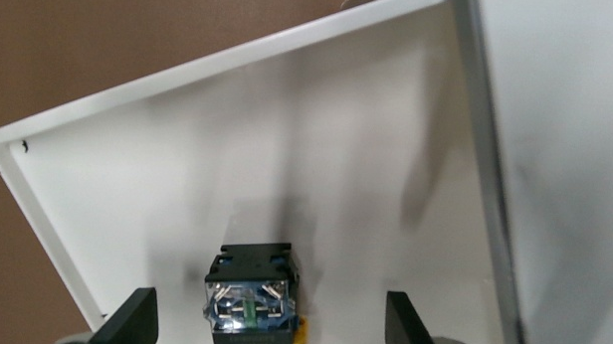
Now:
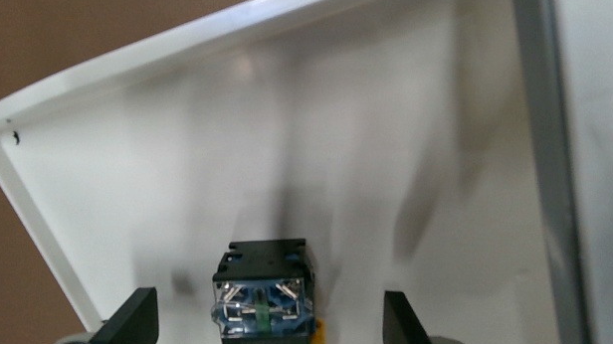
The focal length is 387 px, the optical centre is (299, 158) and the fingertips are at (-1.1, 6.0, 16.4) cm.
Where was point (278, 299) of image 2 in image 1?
[264, 299]
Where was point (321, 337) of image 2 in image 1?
[304, 333]
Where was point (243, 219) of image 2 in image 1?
[234, 224]
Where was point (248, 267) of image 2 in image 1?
[237, 269]
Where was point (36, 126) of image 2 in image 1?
[43, 137]
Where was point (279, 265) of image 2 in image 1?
[265, 268]
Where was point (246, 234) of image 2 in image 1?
[236, 238]
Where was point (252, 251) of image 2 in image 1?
[241, 254]
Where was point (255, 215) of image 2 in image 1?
[245, 221]
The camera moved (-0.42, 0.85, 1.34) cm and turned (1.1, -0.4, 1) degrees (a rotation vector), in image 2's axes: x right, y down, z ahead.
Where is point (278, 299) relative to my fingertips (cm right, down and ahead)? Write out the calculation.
Match in image 1: (264, 299)
Lens distortion: small
Without the rotation = (264, 299) rotated by (-1.1, 0.4, -1) degrees = (269, 308)
Disparity in x = 269 - 278 = -9 px, too small to triangulate
Depth by eye ~ 14.0 cm
Right of the camera = (x - centre x) * depth / focal length = (278 - 299) * 14.0 / 387 = -0.8 cm
Down from the camera = (y - centre y) * depth / focal length = (299 - 158) * 14.0 / 387 = 5.1 cm
Offset = (right, down, depth) - fingertips = (-0.8, 5.1, 14.0) - (-1.1, 6.0, 16.4) = (0.3, -0.9, -2.4) cm
Between the fingers? maybe
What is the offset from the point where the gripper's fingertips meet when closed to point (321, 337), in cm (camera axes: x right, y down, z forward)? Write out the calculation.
Match in image 1: (304, 333)
Lens distortion: small
Without the rotation = (304, 333) rotated by (-1.1, 0.4, -1) degrees = (310, 342)
Disparity in x = 310 - 321 = -11 px
Pixels from centre = 310 - 299 = 11 px
Depth = (focal length * move right - pixels from centre * move ahead) / disparity = (387 * (-0.42) - 11 * 1.34) / (-11) = (-162.54 - 14.74) / (-11) = -177.28 / (-11) = 16.1 cm
Right of the camera = (x - centre x) * depth / focal length = (321 - 299) * 16.1 / 387 = 0.9 cm
Down from the camera = (y - centre y) * depth / focal length = (337 - 158) * 16.1 / 387 = 7.4 cm
Offset = (right, down, depth) - fingertips = (0.9, 7.4, 16.1) - (-1.1, 6.0, 16.4) = (2.0, 1.4, -0.3) cm
Between the fingers? maybe
